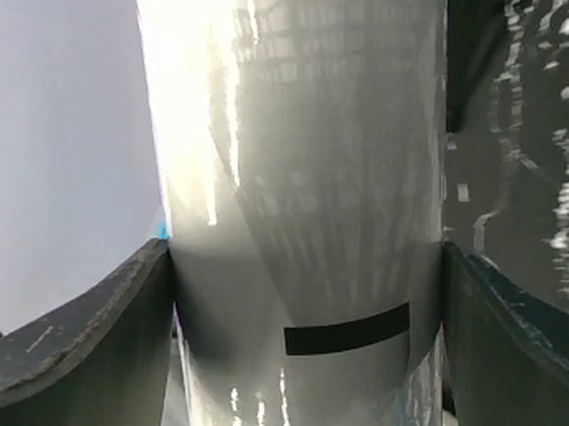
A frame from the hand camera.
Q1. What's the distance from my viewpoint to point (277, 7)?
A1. Around 10.3 cm.

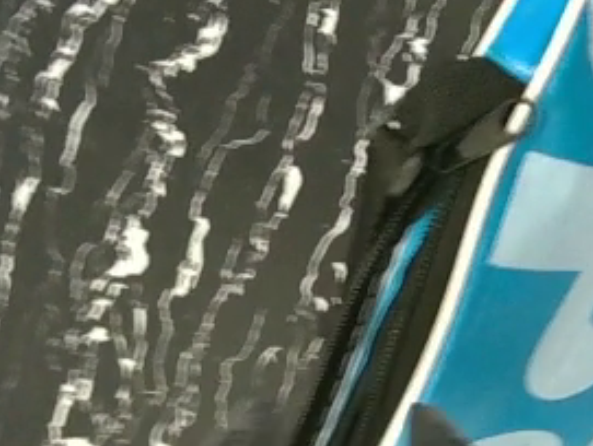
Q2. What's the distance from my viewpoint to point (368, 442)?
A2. Around 21.7 cm.

